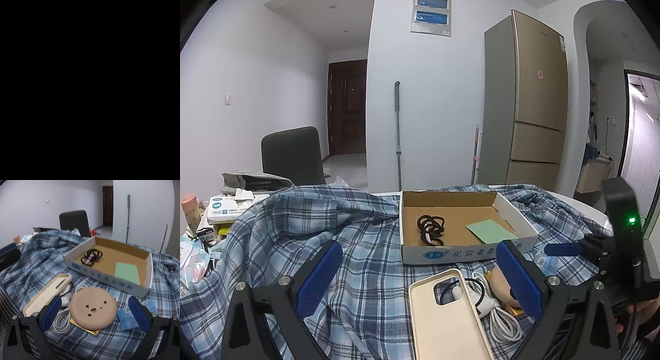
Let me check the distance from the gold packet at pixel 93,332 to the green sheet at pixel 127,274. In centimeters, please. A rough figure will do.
17 cm

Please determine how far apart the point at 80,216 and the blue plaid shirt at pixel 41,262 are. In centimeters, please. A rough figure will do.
87 cm

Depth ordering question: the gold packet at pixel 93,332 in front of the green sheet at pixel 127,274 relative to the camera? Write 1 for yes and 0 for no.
1

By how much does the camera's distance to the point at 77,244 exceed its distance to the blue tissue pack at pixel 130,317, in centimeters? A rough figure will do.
23 cm

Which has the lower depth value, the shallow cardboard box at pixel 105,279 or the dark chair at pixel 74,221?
the shallow cardboard box

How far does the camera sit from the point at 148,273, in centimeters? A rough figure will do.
20 cm

